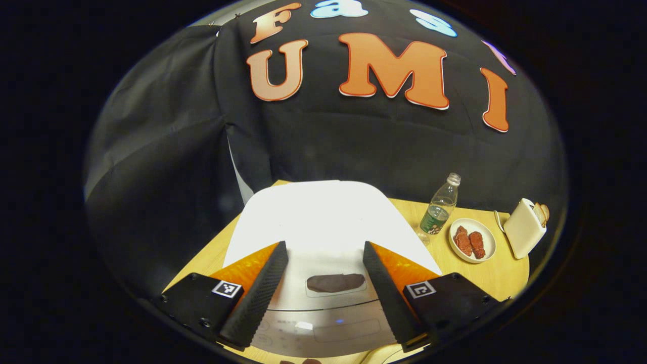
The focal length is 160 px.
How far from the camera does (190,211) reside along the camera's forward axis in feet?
1.871

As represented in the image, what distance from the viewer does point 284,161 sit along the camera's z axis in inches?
28.70

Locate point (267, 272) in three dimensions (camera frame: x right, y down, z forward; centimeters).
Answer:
(-4.0, 7.2, 9.6)

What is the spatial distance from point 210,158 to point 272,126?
0.367 m

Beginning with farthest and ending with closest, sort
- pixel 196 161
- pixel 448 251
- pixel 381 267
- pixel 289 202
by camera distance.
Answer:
1. pixel 196 161
2. pixel 448 251
3. pixel 289 202
4. pixel 381 267

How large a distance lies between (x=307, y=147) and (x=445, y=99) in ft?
1.779

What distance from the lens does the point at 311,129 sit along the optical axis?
0.561 m

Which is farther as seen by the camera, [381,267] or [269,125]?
[269,125]

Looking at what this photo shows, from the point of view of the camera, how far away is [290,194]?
268 mm

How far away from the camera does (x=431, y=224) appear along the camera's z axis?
0.969ft

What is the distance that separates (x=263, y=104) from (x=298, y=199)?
56.2cm

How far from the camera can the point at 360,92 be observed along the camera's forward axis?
0.412m

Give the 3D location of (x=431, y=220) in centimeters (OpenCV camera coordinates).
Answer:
(24.2, 9.2, 29.3)

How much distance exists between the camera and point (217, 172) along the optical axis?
0.710 metres

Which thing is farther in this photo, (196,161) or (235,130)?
(235,130)

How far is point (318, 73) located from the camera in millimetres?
417

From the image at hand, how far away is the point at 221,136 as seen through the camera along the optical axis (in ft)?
2.223

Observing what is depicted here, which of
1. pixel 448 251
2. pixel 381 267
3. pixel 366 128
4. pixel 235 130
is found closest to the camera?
pixel 381 267

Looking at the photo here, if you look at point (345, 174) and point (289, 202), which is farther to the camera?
point (345, 174)

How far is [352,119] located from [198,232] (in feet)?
3.039

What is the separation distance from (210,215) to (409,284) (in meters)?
0.928

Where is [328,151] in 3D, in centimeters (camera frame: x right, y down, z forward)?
(1.8, -13.9, 58.5)

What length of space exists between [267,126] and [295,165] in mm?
243
